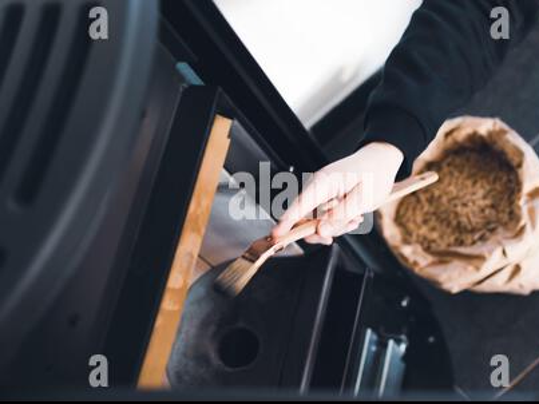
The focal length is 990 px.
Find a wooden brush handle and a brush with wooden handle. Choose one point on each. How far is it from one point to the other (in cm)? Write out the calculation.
Wooden brush handle: pixel (393, 195), depth ~ 110.7 cm
Brush with wooden handle: pixel (298, 232), depth ~ 99.5 cm
Gap in the image plane ~ 11.2 cm
Depth gap = 110.7 - 99.5 = 11.2 cm
Straight-line distance = sqrt(gap in the image plane**2 + depth gap**2) = sqrt(11.2**2 + 11.2**2) = 15.8 cm
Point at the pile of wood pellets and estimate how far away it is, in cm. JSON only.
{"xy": [463, 199], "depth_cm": 153.6}
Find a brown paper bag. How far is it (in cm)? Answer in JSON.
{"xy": [503, 248], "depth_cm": 141.3}
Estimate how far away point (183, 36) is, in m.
0.940
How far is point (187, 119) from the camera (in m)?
0.952
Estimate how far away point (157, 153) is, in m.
0.942
